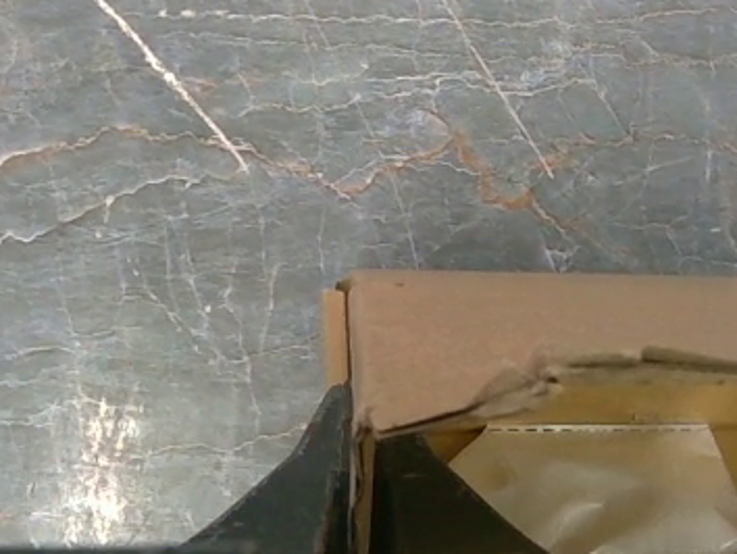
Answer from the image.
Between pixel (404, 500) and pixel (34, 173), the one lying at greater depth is pixel (34, 173).
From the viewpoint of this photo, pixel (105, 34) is 24 cm away.
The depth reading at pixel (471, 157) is 24 cm.
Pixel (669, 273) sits 24 cm from the camera.
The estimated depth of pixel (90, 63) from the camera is 24 cm.
